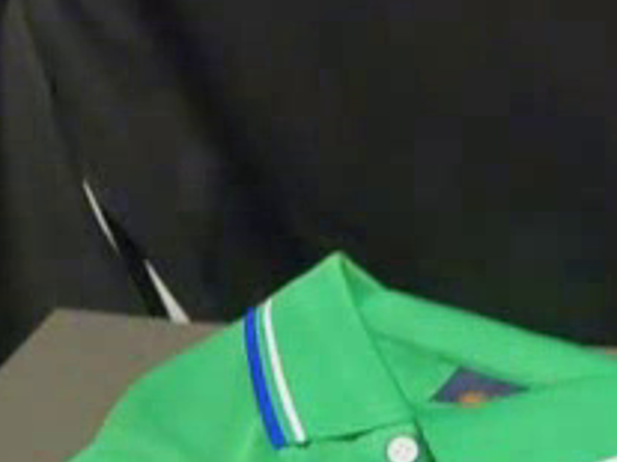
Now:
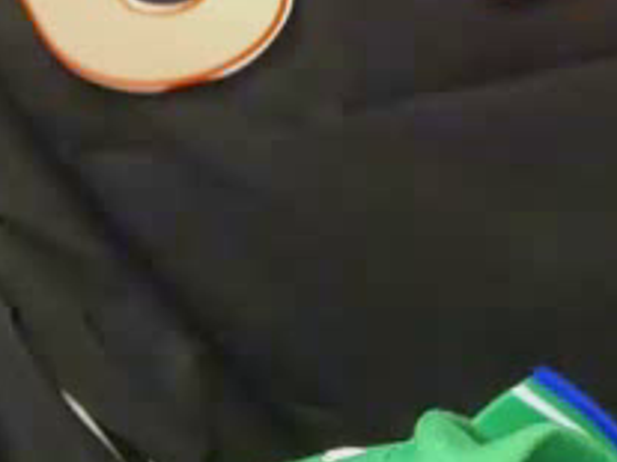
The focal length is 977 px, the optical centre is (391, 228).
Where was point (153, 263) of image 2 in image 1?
[206, 65]
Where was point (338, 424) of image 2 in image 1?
[347, 257]
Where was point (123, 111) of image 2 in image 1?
out of view
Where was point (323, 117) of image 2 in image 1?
out of view
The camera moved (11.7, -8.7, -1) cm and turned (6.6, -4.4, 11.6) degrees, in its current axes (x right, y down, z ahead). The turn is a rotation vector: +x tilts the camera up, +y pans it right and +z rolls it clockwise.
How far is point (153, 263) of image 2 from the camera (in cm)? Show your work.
In image 1: (206, 65)
Lens distortion: too large to triangulate
Depth ≈ 102.3 cm
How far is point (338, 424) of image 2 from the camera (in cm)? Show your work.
In image 1: (347, 257)
Lens distortion: too large to triangulate
Depth ≈ 106.9 cm
